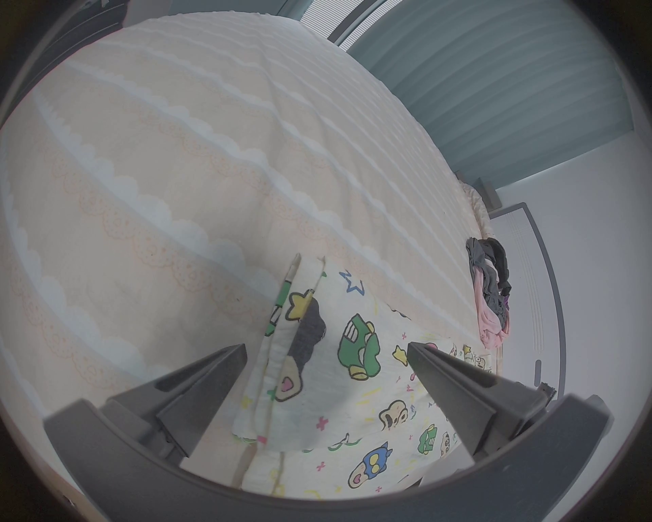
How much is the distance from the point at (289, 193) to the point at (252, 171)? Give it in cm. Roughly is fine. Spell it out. Three centimetres.
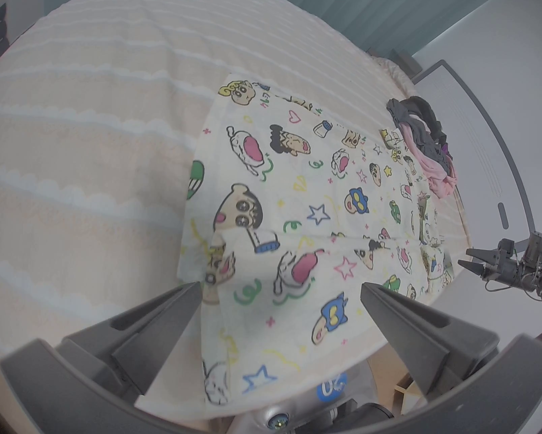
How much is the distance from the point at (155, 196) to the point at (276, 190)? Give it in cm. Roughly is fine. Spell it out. Eleven centimetres.
